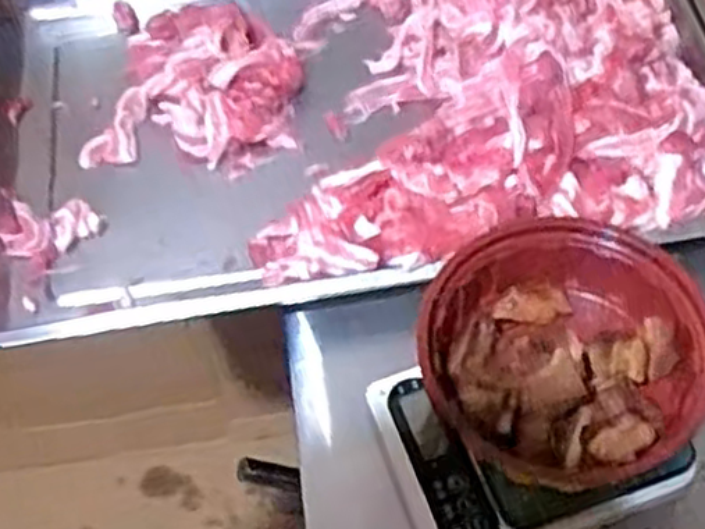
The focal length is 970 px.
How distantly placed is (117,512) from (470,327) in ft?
3.45

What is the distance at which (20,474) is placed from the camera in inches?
58.94

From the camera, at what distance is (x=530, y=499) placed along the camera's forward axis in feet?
1.85

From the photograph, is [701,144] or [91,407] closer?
[701,144]

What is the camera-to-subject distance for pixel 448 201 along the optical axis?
0.66 meters

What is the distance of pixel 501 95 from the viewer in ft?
2.20

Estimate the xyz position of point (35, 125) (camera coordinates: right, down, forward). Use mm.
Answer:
(-265, -116, 824)

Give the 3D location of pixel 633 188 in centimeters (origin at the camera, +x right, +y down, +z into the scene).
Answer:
(19.5, -5.3, 66.5)

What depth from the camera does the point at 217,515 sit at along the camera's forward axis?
4.797 ft

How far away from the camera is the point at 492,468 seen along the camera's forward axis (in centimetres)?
56.3

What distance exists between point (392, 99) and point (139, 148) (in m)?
0.21

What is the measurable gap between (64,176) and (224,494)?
799mm

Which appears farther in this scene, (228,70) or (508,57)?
(228,70)

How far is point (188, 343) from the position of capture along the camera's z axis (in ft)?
4.78

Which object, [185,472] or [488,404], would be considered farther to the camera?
[185,472]

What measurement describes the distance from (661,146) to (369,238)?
0.709ft

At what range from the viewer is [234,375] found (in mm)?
1470

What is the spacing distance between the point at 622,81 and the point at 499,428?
0.930ft

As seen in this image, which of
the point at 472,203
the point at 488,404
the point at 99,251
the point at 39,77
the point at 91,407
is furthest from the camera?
the point at 91,407

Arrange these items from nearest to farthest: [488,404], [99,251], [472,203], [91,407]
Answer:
1. [488,404]
2. [472,203]
3. [99,251]
4. [91,407]

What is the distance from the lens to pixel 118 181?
793mm

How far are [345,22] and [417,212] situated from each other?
290 millimetres

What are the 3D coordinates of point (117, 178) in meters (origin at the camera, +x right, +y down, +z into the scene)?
(-0.190, -0.069, 0.792)
